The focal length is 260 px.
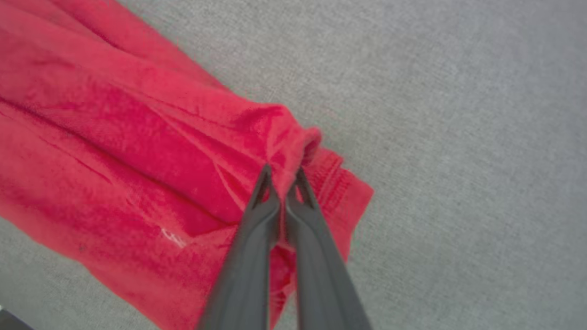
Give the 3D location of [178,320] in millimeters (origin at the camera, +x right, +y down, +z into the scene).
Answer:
(-68, 92, 153)

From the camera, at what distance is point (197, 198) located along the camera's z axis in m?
0.15

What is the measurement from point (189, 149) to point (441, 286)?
0.580ft

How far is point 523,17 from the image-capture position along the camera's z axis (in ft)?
0.61

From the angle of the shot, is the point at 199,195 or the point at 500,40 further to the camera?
the point at 500,40

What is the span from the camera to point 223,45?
15.8 cm

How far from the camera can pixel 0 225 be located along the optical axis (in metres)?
0.15

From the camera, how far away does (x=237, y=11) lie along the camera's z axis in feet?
0.53

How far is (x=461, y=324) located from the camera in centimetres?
17.0

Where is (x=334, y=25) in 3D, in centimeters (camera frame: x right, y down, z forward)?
(2.6, -9.0, 16.6)

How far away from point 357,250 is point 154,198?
12.5cm

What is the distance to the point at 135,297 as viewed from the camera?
0.496 ft

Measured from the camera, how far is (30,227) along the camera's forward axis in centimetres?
14.4

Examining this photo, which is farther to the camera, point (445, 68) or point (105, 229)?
point (445, 68)

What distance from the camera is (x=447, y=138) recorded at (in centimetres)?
17.1

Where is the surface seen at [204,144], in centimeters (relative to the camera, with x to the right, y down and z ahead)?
(-5.0, -1.2, 14.5)

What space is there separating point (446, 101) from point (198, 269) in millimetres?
186

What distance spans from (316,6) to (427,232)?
0.527 ft

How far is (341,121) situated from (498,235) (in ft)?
0.41

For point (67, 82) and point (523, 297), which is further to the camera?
point (523, 297)

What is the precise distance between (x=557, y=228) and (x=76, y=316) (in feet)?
1.06
